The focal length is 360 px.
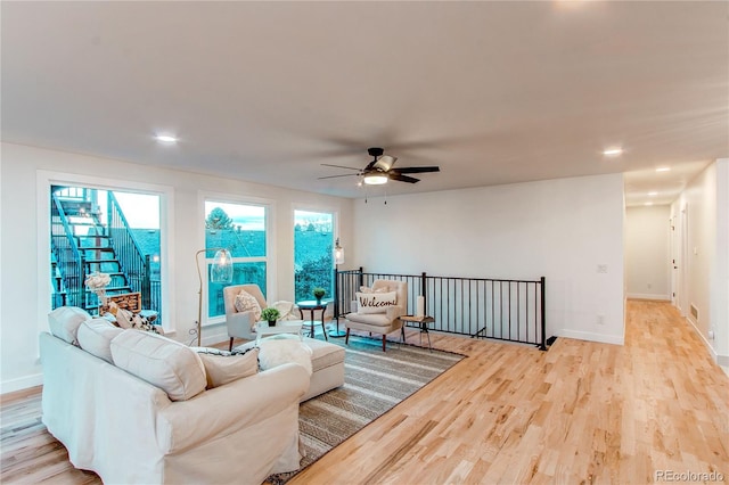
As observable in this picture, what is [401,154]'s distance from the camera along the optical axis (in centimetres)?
411

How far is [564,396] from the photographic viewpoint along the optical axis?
350 cm

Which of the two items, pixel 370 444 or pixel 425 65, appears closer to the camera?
pixel 425 65

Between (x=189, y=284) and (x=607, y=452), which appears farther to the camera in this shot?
(x=189, y=284)

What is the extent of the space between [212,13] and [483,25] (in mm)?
1241

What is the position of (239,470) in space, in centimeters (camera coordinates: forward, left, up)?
(208, 71, -130)

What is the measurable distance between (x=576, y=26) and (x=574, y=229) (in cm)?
457

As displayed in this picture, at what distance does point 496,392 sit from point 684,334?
4.33 meters

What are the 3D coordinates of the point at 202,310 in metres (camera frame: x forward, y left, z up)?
(5.34, 2.38, -0.99)

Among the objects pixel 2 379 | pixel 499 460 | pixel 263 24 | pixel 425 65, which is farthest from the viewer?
pixel 2 379

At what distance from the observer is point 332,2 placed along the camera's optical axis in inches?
61.1

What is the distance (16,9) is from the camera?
1584 millimetres

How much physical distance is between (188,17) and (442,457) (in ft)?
9.77

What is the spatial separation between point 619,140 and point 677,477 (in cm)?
286

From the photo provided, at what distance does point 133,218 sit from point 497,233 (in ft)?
18.2

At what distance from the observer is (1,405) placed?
3.42 meters

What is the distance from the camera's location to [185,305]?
5.07 metres

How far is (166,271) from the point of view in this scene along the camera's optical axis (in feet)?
16.0

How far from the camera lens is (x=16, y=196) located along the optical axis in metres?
3.70

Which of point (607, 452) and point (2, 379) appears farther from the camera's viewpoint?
point (2, 379)

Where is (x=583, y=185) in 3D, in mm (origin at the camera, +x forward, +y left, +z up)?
(5531, -3331, 874)

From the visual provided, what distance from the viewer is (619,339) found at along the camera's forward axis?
17.3 feet

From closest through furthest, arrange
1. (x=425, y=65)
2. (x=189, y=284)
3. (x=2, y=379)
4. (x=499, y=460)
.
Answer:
(x=425, y=65), (x=499, y=460), (x=2, y=379), (x=189, y=284)
